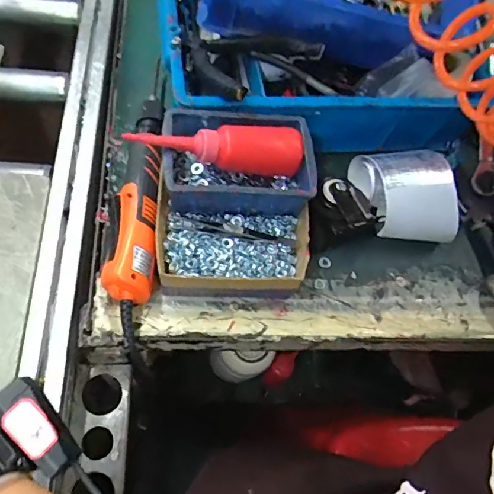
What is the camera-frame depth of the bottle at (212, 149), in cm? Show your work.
Edge pixels: (121, 137), (303, 146)
Real size across the line of sight ≈ 17.2 cm
Size in the image = √((303 − 121)² + (146 − 137)²) = 182 px
Focal length ≈ 450 px
Distance = focal length × real size ÷ size in the image = 450 × 17.2 ÷ 182 = 42.5 cm
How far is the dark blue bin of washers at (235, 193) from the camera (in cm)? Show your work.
Edge pixels: (162, 163), (316, 163)
Real size across the line of sight ≈ 15.2 cm
Size in the image = 316 − 162 = 154 px
Distance = focal length × real size ÷ size in the image = 450 × 15.2 ÷ 154 = 44.4 cm
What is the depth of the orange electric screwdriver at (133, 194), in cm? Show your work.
Edge pixels: (145, 100), (124, 301)
Real size across the line of sight ≈ 20.4 cm
Size in the image = √((145 − 124)² + (301 − 100)²) = 202 px
Distance = focal length × real size ÷ size in the image = 450 × 20.4 ÷ 202 = 45.4 cm
